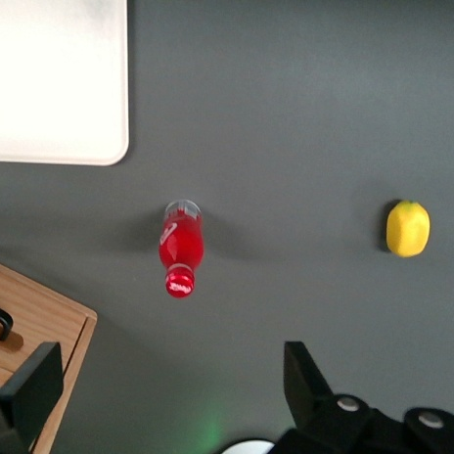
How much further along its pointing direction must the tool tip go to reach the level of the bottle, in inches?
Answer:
about 10.5 in
